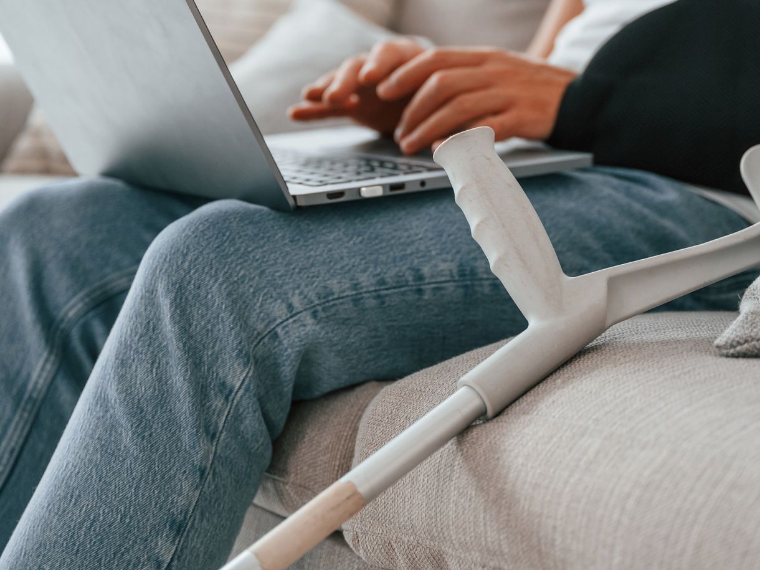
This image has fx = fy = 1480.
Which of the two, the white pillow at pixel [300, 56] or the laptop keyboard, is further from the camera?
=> the white pillow
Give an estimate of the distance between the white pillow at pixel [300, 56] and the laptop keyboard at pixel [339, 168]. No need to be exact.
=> ~0.56 m
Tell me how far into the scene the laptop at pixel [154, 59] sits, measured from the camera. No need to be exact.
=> ~0.91 m
